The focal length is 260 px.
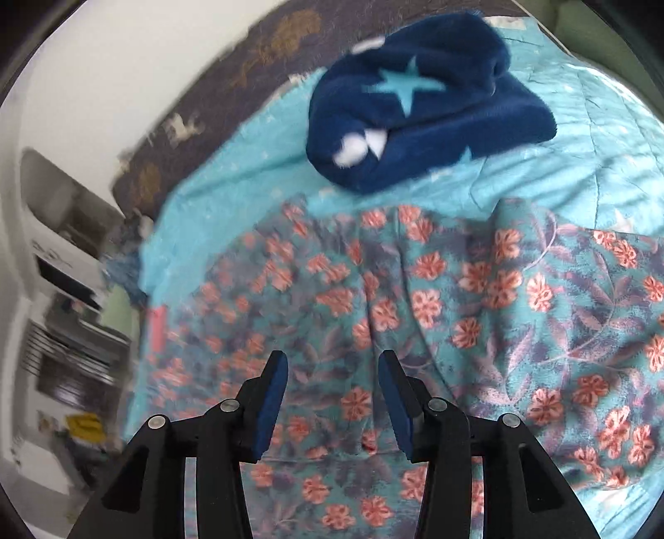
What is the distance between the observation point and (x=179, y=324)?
308mm

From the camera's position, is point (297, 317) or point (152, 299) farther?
point (152, 299)

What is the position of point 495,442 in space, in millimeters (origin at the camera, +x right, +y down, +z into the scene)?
(51, 47, 59)

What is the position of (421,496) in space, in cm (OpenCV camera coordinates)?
(4.0, 9.2, 8.4)

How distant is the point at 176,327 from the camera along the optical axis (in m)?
0.309

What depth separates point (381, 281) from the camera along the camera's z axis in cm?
14.9

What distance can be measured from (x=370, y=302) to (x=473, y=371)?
0.237 ft

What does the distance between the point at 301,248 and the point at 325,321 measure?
0.078 metres

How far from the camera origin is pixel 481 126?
0.136 meters

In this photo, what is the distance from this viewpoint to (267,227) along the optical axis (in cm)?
26.6

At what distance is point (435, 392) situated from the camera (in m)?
0.104

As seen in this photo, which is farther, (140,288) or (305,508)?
(140,288)

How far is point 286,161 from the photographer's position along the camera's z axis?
1.702ft

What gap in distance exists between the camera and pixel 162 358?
1.012ft

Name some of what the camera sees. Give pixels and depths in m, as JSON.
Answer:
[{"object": "navy star fleece", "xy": [419, 99], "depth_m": 0.131}]

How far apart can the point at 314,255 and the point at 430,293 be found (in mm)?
104

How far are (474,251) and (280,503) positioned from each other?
189 mm

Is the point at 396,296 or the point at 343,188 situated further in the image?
the point at 343,188
